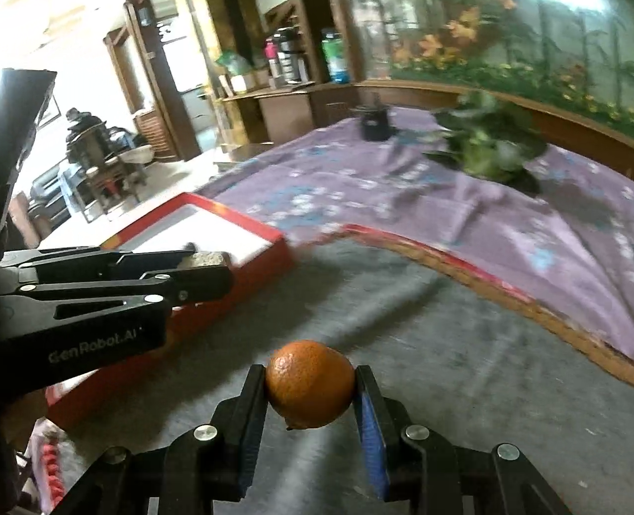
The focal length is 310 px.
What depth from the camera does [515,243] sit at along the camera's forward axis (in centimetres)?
24.9

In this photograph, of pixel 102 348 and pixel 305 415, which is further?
pixel 305 415

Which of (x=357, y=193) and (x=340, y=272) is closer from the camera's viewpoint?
(x=340, y=272)

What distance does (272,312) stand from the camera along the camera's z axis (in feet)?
0.76

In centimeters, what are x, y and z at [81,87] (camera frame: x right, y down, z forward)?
(-338.9, -270.5, 300.6)

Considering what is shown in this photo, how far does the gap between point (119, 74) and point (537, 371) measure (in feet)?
17.34

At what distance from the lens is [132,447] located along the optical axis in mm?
151

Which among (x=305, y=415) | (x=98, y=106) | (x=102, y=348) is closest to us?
(x=102, y=348)

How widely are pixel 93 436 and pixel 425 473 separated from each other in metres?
0.23

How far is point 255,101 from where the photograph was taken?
6.614 ft

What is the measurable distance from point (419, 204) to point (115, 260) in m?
0.30

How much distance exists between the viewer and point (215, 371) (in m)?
0.20

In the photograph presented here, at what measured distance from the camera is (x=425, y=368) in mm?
174

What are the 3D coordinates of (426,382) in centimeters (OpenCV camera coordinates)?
(6.8, 7.4, 16.7)

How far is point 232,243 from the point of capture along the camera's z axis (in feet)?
1.05

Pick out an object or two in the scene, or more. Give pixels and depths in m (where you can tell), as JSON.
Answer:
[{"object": "orange", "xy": [310, 384], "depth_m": 0.096}, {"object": "tray", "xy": [251, 242]}, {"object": "grey mat", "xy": [425, 366], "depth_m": 0.176}]

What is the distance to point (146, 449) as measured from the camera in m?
0.15

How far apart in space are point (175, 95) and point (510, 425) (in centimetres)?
409.5
